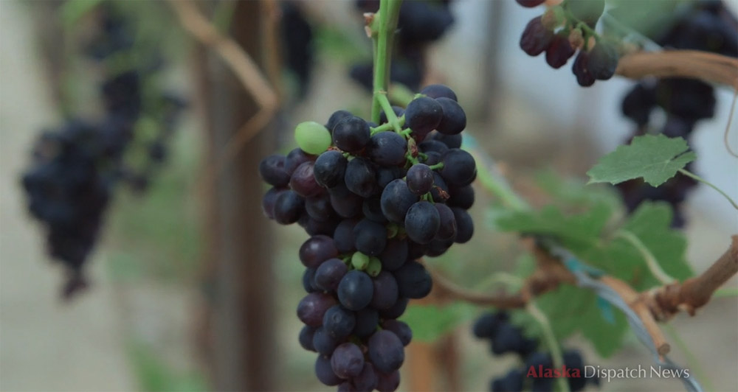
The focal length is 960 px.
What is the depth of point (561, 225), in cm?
64.3
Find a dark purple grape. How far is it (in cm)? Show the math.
Position in the image: (397, 200)
Edge pixels: (393, 221), (400, 179)
Span in the image = √((400 − 393)² + (221 − 179)²) = 43 px
Physical span ≈ 1.9 cm
Depth = focal length × physical span ÷ span in the image = 960 × 1.9 ÷ 43 = 42.4 cm
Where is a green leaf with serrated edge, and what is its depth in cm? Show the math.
Position in the image: (643, 161)
Edge pixels: (587, 173), (694, 152)
Span in the image = √((694 − 587)² + (173 − 152)²) = 109 px
Physical span ≈ 5.5 cm
Depth = focal length × physical span ÷ span in the image = 960 × 5.5 ÷ 109 = 48.4 cm
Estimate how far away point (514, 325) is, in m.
0.687
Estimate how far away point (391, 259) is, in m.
0.472
